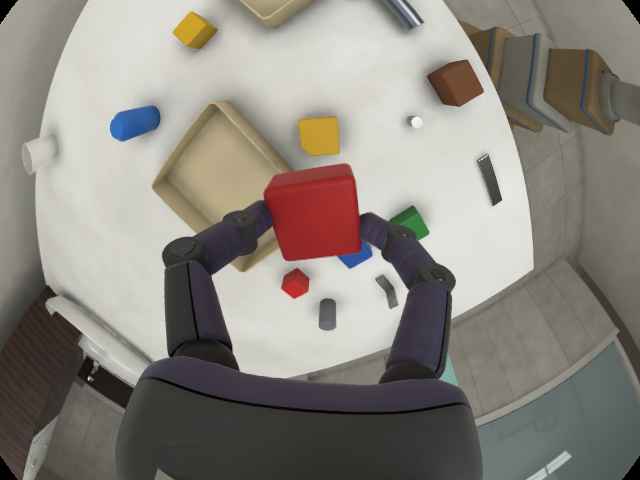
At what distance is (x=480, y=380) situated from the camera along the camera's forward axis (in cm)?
140.6

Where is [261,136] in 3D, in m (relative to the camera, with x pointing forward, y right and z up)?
(0.292, -0.081, 0.143)

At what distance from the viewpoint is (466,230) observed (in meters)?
0.37

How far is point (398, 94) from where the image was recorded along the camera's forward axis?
0.854 ft

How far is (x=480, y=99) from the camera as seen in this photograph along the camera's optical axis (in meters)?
0.24

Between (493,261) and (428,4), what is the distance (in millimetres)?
499

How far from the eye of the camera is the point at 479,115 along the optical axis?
10.20 inches

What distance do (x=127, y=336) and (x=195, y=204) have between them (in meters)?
0.92

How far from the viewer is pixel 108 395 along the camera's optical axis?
1.62m

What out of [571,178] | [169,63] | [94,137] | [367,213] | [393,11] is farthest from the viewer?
[571,178]

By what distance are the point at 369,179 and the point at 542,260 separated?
237.7 centimetres

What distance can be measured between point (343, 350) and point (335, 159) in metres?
0.52

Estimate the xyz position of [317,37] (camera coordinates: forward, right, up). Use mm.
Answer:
(221, -3, 262)

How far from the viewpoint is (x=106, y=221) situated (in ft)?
1.29

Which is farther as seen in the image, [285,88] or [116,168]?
[116,168]

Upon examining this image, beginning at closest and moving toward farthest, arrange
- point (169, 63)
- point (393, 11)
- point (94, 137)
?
point (393, 11) → point (169, 63) → point (94, 137)

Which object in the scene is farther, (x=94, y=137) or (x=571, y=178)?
(x=571, y=178)

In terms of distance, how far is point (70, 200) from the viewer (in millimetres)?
360

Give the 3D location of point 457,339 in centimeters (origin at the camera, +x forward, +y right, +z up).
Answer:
(184.8, 133.8, -96.9)

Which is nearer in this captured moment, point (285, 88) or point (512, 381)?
point (285, 88)

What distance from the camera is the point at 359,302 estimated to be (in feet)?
1.60

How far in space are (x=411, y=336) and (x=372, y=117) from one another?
297 millimetres

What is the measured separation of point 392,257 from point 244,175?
0.29m
